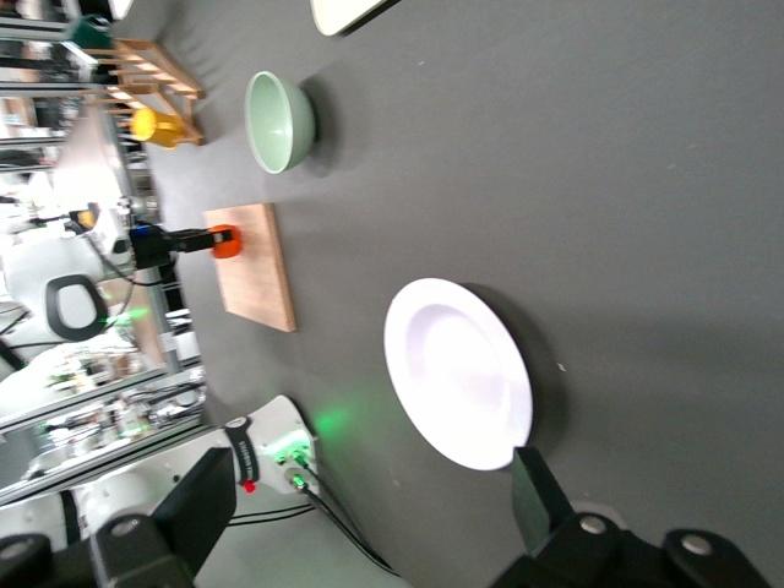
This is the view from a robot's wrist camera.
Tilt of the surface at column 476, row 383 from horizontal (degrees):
7
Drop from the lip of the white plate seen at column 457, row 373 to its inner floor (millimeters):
27
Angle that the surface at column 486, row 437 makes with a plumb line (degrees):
59
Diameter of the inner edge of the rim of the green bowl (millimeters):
124
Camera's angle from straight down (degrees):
54
